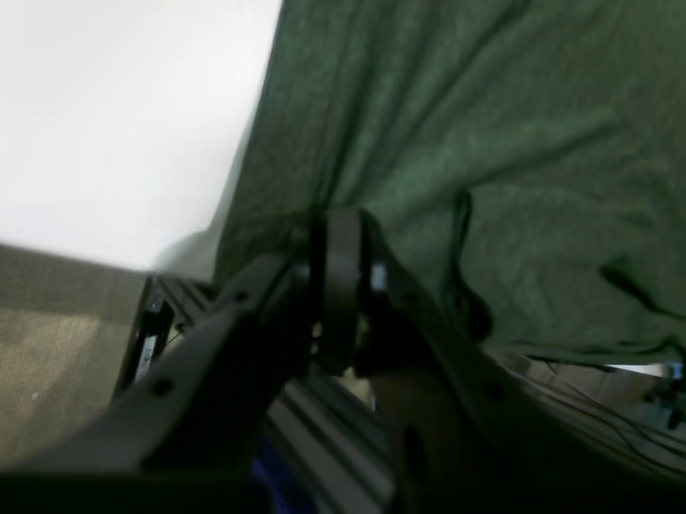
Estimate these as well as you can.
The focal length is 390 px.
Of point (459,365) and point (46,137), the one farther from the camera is point (46,137).
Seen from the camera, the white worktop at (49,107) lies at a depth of 0.09 meters.
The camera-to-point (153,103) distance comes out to 0.10 meters.
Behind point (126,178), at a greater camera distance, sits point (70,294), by 0.62 meters.
